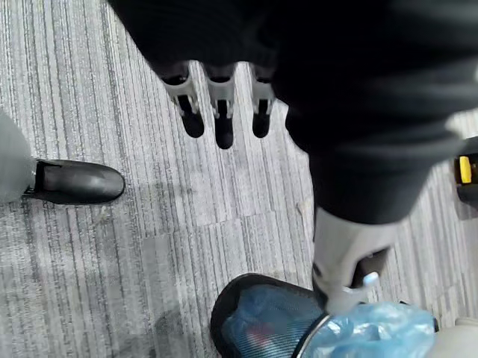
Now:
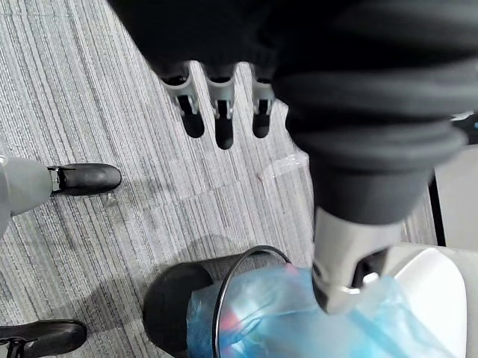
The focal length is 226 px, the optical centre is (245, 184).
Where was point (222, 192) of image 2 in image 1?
[252, 222]
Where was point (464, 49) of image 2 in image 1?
on the gripper
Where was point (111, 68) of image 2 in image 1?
hidden
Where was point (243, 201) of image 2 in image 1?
[276, 237]
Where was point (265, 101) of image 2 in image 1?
on the gripper
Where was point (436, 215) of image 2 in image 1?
out of view
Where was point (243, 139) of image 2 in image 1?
[285, 159]
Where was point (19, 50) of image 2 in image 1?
[30, 12]
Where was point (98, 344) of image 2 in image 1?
out of view
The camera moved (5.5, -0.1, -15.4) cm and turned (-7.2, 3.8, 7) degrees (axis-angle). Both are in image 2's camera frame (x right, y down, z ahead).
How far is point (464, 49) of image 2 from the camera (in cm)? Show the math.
Match in image 1: it moves with the camera, so can't triangulate
Depth ~ 3.6 cm
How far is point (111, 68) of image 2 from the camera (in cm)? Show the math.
Match in image 1: hidden, so can't triangulate
Depth ~ 53.4 cm
